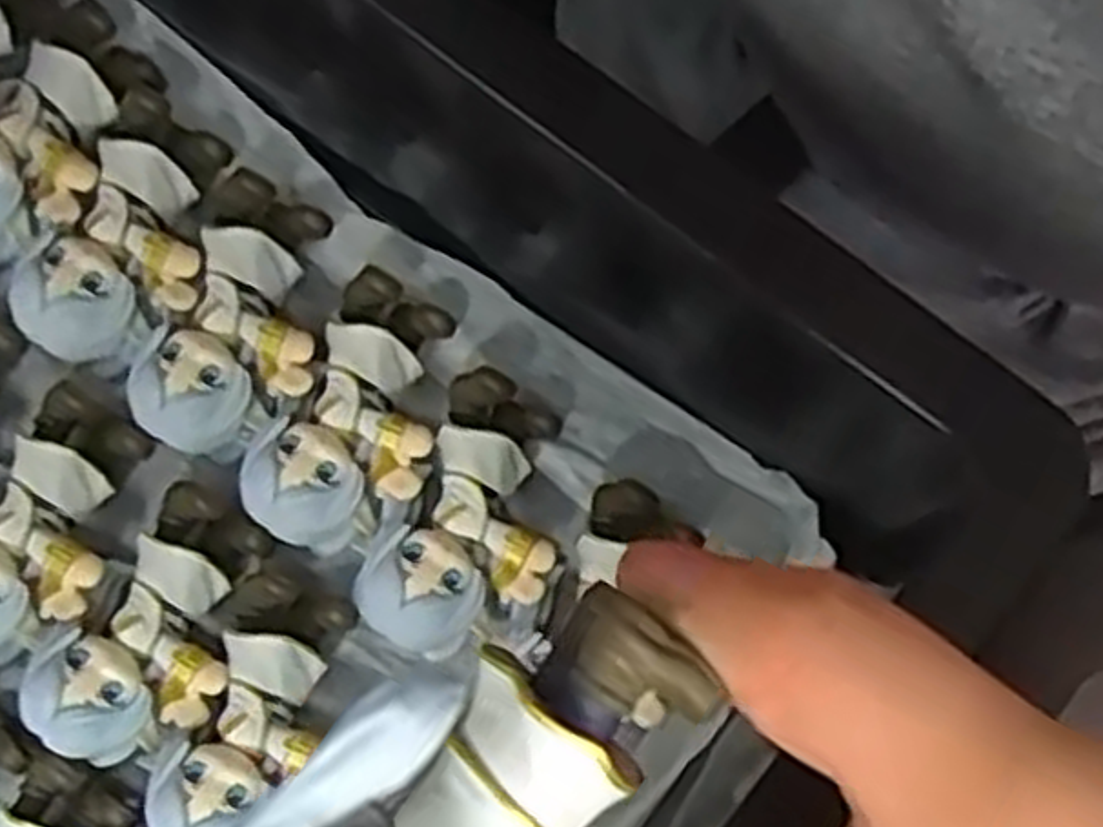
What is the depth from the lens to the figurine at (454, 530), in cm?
28.5
